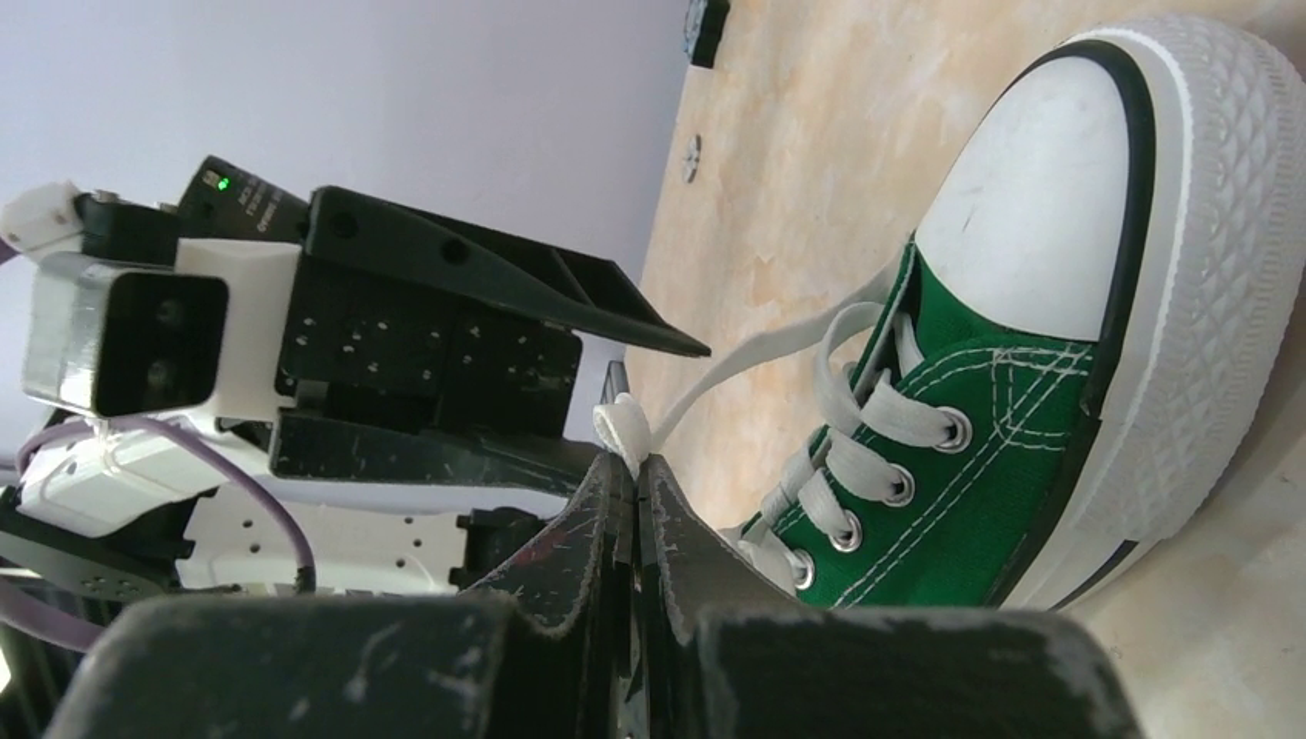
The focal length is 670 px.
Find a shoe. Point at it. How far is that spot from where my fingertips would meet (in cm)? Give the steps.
Where the fingertips would meet: pixel (635, 466), depth ≈ 14.9 cm
Shoe: pixel (1040, 408), depth ≈ 12.3 cm
Forward = object depth - fingertip depth = 12.3 - 14.9 = -2.6 cm
Right of the fingertips ≈ 7.6 cm
Down from the fingertips ≈ -1.4 cm
Straight-line distance = √(forward² + right² + down²) = √((-2.6)² + 7.6² + (-1.4)²) = 8.2 cm
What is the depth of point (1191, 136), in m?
0.104
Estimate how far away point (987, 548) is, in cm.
13.7
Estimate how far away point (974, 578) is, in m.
0.141
